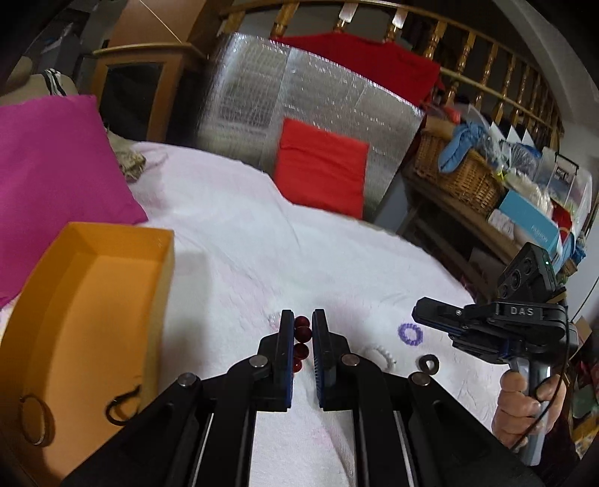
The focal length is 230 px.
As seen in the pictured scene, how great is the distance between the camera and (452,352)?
375 mm

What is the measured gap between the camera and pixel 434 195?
2.845 ft

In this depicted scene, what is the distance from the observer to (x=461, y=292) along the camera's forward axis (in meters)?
0.645

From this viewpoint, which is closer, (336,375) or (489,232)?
(336,375)

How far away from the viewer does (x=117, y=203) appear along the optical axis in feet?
1.072

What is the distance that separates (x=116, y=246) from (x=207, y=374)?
239 millimetres

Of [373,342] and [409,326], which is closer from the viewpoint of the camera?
[373,342]

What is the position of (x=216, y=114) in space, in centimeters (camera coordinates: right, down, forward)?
(-36.0, -62.3, 81.4)

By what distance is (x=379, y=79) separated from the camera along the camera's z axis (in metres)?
0.782

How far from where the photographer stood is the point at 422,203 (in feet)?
3.859

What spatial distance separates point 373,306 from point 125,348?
400 mm

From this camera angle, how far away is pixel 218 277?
34.1 centimetres

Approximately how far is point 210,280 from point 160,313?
4.39 inches

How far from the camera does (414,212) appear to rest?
3.979 feet

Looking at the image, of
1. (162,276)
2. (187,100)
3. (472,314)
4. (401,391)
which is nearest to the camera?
(401,391)

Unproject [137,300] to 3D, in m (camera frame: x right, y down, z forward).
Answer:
(-0.214, 0.057, 0.247)

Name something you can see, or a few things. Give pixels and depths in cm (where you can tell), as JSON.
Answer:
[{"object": "white towel", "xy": [243, 240], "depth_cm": 46.0}, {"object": "red bracelet", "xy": [301, 343]}, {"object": "open orange box", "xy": [112, 270], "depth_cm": 26.3}]

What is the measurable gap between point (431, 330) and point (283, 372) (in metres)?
0.455
